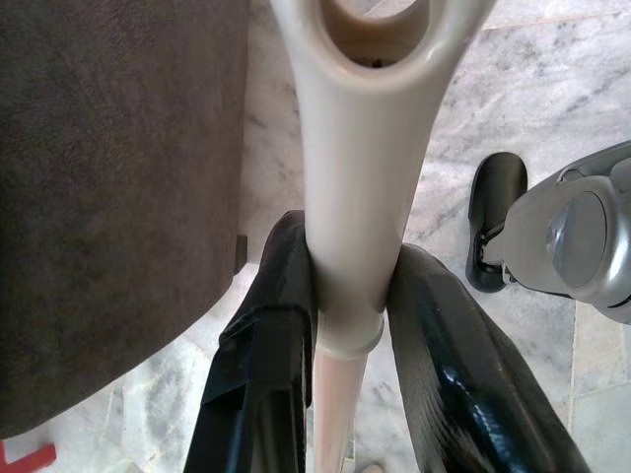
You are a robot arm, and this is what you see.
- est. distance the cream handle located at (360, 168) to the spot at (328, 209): 1cm
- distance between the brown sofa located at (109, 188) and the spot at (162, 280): 12cm
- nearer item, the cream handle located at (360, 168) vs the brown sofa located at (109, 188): the cream handle
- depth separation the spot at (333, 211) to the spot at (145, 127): 26cm
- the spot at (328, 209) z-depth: 7cm
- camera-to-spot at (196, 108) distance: 41cm
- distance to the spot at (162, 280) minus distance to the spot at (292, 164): -27cm
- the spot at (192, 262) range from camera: 45cm
